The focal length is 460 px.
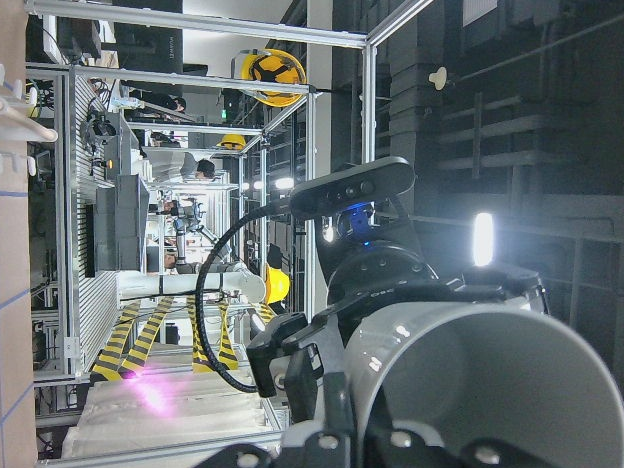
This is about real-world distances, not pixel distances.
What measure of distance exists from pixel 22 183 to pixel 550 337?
49.49 inches

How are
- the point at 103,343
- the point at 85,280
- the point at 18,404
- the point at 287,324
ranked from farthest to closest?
1. the point at 103,343
2. the point at 85,280
3. the point at 18,404
4. the point at 287,324

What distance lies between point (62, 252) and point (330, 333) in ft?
5.703

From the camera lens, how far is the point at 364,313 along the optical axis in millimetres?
233

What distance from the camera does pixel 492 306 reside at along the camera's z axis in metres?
0.135

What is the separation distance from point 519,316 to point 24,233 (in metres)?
1.259

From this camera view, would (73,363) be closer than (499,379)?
No

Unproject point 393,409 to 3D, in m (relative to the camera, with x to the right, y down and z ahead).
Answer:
(0.035, 0.076, 0.200)

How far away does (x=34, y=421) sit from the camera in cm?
120.0

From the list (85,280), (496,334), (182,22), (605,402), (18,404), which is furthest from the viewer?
(85,280)

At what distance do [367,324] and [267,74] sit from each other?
186.8cm

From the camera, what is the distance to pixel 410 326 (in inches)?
5.21

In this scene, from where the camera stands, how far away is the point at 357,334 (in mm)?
173

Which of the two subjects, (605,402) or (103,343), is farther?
(103,343)

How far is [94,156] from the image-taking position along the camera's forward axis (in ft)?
6.492

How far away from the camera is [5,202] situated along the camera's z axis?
1010 millimetres

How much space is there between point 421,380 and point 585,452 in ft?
0.239

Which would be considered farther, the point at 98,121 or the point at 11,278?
the point at 98,121

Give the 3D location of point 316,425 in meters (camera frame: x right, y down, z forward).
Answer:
(0.001, 0.051, 0.123)

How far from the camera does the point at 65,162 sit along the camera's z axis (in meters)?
1.678

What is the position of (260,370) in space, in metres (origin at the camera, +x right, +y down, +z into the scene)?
(-0.027, 0.072, 0.244)

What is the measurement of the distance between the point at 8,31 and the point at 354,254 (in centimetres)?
110.2

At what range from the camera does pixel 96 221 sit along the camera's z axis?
191.7cm
